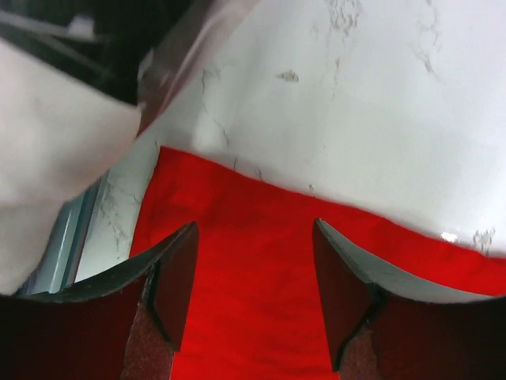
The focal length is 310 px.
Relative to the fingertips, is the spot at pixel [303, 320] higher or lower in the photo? lower
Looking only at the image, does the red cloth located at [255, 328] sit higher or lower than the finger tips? lower
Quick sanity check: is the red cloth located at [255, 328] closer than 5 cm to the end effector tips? nope
